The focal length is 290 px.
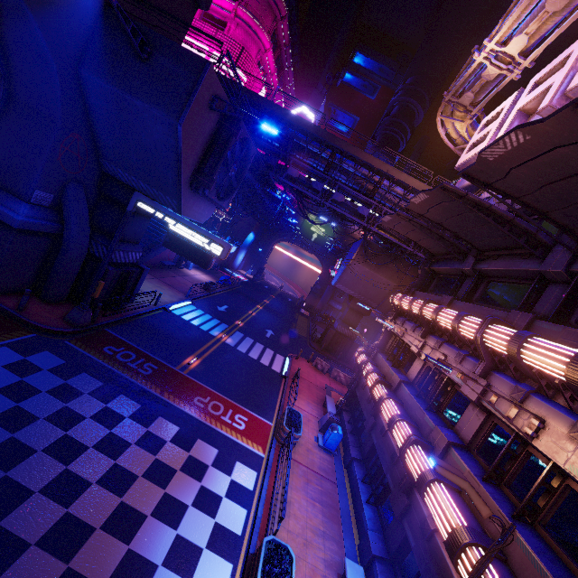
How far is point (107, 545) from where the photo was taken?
7121 millimetres

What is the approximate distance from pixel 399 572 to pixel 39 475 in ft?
36.8

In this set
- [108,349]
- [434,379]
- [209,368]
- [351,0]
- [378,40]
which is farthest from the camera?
[378,40]

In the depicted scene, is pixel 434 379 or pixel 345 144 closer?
pixel 434 379

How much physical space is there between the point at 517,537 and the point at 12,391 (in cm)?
1459

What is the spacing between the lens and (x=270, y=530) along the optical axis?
9.08 m

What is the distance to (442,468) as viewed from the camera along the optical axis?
5328 mm

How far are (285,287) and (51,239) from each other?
209 feet

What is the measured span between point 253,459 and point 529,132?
45.5 feet

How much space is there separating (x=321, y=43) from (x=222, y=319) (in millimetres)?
69437

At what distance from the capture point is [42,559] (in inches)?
248

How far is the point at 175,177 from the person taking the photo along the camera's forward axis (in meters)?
14.0

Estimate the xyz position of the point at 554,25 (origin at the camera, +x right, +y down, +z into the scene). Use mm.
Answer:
(13177, -13088, 14367)

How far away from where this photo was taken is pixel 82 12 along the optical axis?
11.2m

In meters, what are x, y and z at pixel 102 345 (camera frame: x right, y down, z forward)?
(-9.21, 2.79, 14.27)

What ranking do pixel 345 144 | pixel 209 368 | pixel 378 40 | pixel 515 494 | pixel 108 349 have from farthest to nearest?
1. pixel 378 40
2. pixel 345 144
3. pixel 209 368
4. pixel 108 349
5. pixel 515 494

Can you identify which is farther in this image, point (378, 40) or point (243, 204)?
point (378, 40)

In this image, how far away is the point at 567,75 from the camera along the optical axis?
11047mm

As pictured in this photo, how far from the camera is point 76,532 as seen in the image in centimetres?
703

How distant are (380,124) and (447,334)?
60.0 meters

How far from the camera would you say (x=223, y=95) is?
530 inches

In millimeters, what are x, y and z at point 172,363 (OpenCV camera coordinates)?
(-6453, 4111, 15945)

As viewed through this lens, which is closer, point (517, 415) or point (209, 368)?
point (517, 415)
